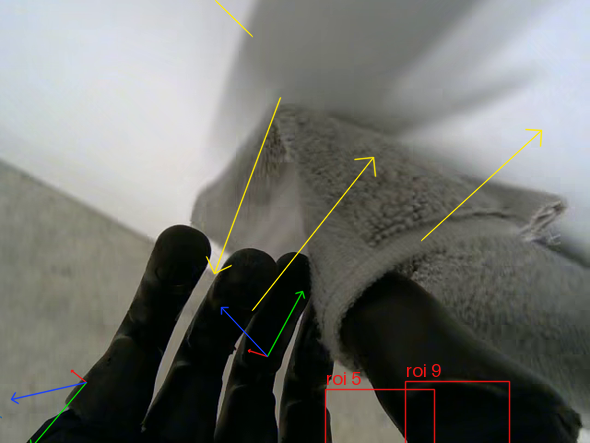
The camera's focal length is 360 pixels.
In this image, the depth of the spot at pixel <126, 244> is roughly 60.4 cm.
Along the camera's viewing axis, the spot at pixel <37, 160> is 48.3 cm out.
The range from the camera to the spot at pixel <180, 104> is 30.8 cm.
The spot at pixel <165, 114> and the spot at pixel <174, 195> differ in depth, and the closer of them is the spot at pixel <165, 114>.
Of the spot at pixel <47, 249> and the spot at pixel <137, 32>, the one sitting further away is the spot at pixel <47, 249>.
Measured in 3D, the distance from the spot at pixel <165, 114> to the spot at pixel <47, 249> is 38.2 cm.
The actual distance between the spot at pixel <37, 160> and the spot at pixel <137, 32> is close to 32.1 cm.
